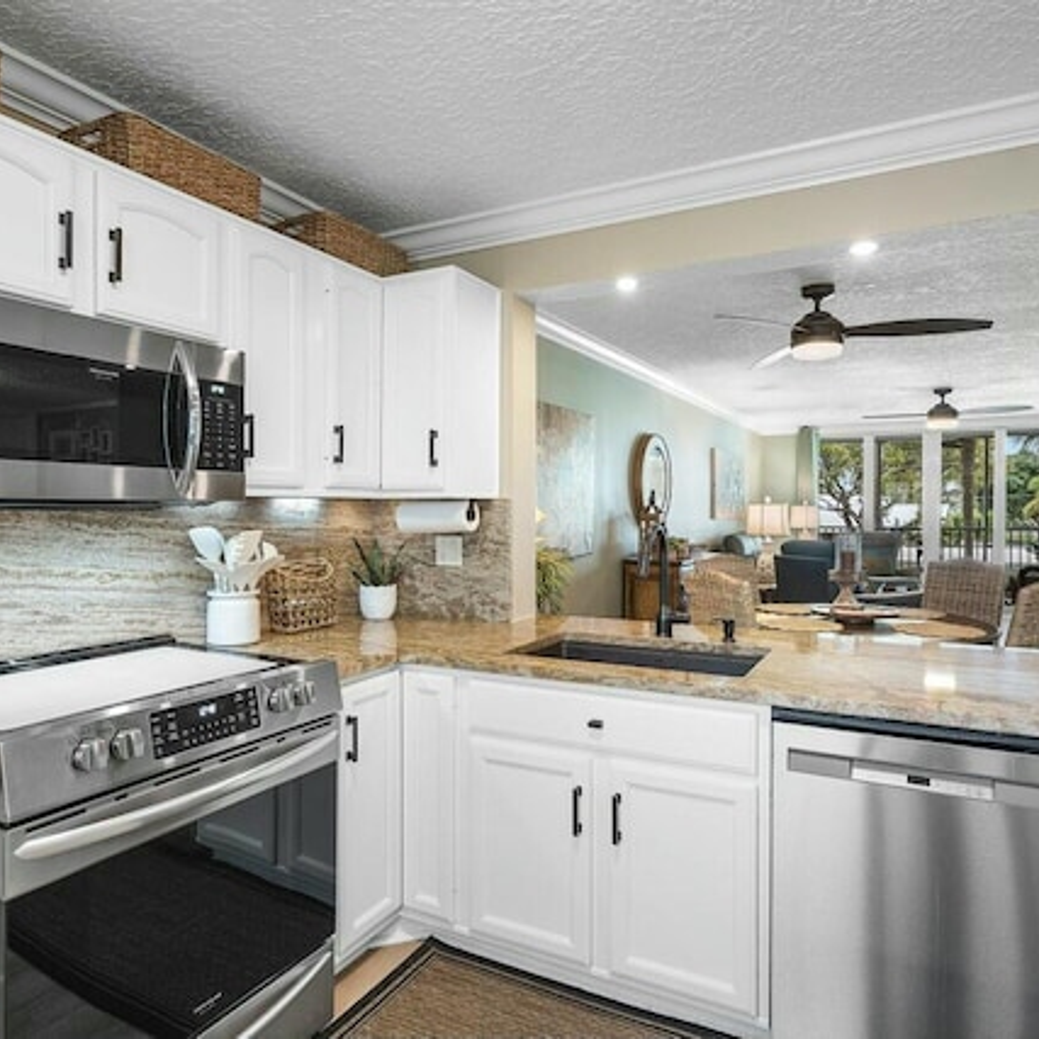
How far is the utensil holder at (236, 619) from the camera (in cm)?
244.3
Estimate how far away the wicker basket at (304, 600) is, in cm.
278.7
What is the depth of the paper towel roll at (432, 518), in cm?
305.9
